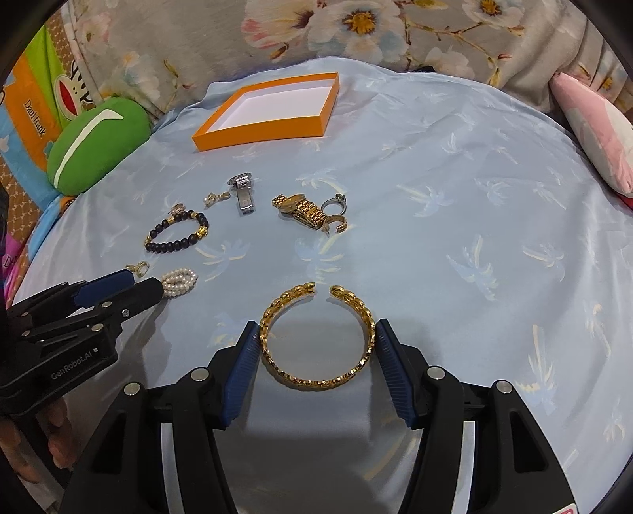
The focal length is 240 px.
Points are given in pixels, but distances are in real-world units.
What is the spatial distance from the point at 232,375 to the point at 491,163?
1.048ft

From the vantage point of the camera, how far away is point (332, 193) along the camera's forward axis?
0.675 ft

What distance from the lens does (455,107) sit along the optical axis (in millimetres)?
286

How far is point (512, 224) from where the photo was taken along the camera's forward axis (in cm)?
16.1

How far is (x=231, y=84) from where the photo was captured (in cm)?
43.1

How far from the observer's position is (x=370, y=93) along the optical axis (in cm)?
34.5

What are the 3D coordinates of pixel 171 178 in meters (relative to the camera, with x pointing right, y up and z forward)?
(-0.207, 0.124, 0.287)

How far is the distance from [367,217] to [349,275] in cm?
5.5

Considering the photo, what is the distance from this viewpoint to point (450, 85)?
334 mm

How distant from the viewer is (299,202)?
0.606ft

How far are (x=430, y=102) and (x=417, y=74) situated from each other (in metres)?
0.18

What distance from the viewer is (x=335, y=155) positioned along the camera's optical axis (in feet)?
0.81

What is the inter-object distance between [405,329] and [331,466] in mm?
83

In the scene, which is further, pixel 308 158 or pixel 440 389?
pixel 308 158

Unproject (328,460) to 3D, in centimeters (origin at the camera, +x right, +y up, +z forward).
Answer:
(0.5, -9.2, 8.9)

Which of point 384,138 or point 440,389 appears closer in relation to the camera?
point 440,389

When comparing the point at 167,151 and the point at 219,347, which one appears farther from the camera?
the point at 167,151

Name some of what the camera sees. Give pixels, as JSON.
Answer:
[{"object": "gold bangle", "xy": [316, 336]}]
